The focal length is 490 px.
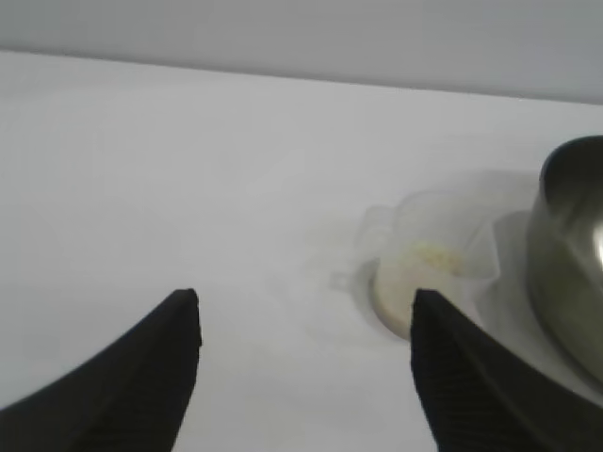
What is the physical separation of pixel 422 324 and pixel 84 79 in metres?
0.447

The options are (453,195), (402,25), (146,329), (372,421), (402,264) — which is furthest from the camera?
(402,25)

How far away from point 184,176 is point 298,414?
208 mm

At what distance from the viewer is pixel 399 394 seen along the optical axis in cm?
28.8

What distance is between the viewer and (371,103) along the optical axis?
1.700ft

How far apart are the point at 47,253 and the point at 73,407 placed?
28.2cm

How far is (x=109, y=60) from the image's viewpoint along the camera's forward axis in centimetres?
49.3

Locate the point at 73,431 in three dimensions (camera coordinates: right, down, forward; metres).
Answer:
(-0.030, 0.028, 0.064)

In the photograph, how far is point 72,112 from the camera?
0.425 m

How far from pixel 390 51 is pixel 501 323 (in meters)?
0.334

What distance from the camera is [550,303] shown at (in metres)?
0.310

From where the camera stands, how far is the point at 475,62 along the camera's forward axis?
57.0 cm

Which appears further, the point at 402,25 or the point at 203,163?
the point at 402,25

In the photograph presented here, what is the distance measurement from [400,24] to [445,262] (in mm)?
283

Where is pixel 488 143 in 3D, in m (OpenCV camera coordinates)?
(0.185, -0.072, 0.501)

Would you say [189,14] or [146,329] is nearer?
[146,329]

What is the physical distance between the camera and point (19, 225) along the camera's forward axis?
1.089 ft

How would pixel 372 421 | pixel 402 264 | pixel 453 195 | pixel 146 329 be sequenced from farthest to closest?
1. pixel 453 195
2. pixel 402 264
3. pixel 372 421
4. pixel 146 329

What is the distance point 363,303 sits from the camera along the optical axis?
0.331 m

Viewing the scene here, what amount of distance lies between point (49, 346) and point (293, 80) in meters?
0.355

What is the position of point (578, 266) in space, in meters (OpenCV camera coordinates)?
(0.149, 0.029, 0.271)

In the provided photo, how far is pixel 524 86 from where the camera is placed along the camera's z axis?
60.1cm

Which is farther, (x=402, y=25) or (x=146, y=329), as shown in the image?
(x=402, y=25)
